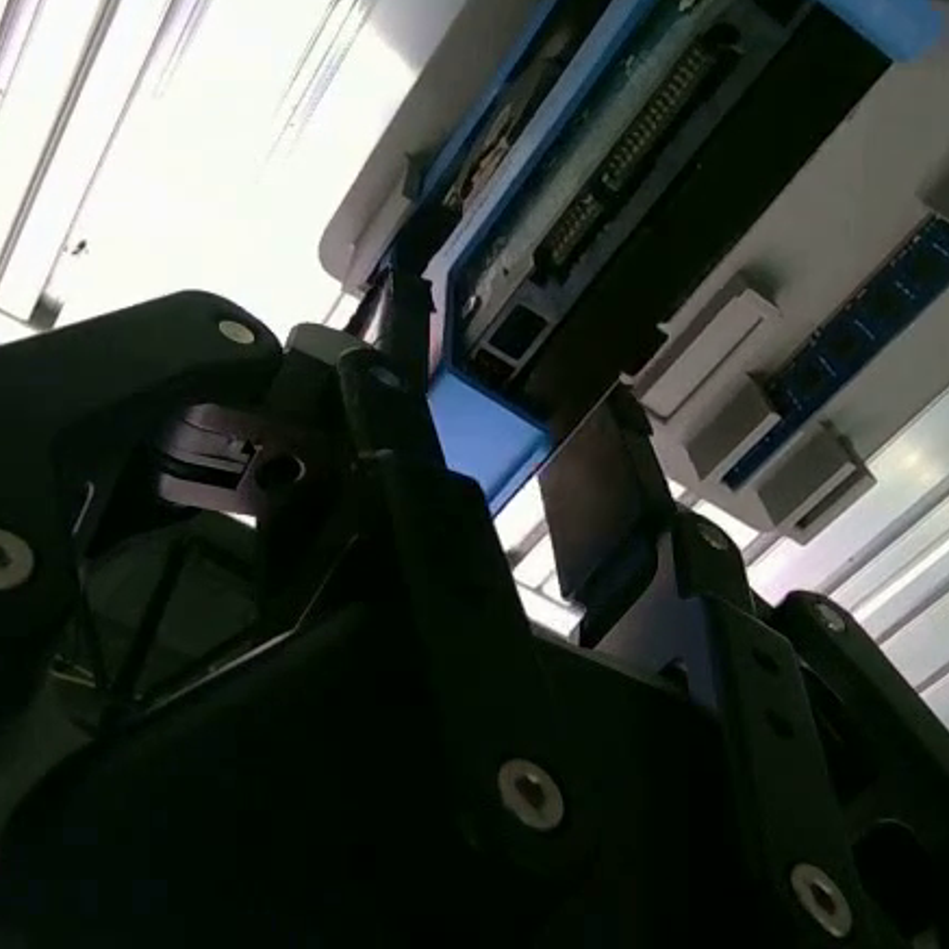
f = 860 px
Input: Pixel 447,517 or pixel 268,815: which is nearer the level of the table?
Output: pixel 447,517
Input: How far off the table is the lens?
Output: 27.3 centimeters
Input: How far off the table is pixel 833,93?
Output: 15.9 centimeters
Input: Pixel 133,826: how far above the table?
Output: 23.7 centimeters
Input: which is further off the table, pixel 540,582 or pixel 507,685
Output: pixel 507,685
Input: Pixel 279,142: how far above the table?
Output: 0.0 centimeters
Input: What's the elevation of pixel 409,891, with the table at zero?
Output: 23.7 centimeters
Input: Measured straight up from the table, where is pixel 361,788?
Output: 23.0 centimeters
